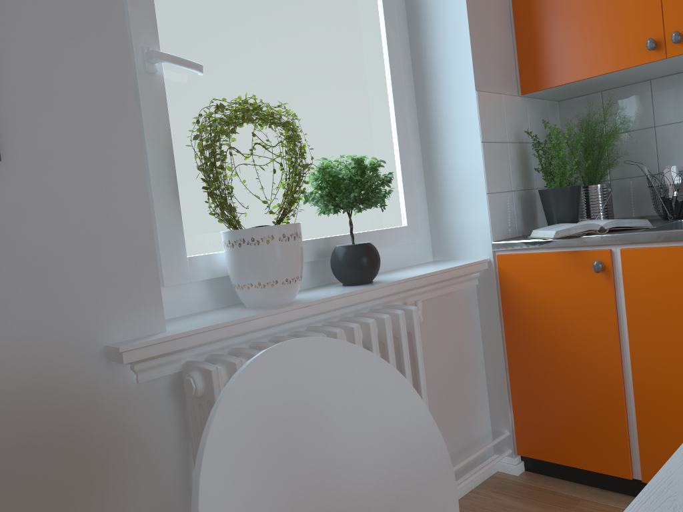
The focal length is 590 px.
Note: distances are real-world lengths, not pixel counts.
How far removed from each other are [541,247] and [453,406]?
632 millimetres

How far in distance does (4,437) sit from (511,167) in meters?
1.88

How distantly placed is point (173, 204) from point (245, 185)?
0.63 ft

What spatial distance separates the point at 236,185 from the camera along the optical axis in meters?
1.69

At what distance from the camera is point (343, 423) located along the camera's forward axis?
728 millimetres

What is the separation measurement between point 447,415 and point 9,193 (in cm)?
155

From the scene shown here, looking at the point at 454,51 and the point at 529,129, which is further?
the point at 529,129

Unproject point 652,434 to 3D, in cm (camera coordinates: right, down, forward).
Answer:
(102, 57, 183)

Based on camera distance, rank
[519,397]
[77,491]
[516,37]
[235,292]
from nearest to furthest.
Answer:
[77,491], [235,292], [519,397], [516,37]

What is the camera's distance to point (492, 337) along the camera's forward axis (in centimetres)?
220

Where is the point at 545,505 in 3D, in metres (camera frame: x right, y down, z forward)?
(0.73, 0.84, 1.93)

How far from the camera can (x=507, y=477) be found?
85.4 inches

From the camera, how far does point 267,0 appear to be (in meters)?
1.81

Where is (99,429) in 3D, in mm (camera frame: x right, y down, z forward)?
(-462, 372, 1218)

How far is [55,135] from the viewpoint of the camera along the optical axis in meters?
1.19

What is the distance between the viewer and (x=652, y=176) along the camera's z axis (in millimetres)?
2288

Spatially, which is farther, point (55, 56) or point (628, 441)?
point (628, 441)

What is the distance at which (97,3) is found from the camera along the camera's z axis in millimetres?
1260

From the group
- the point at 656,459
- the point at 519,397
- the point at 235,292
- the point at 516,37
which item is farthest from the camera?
the point at 516,37

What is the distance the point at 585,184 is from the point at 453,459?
1.19 m

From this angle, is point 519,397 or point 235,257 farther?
point 519,397

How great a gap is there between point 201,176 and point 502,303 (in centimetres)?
119

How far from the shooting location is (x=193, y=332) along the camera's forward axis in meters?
1.31
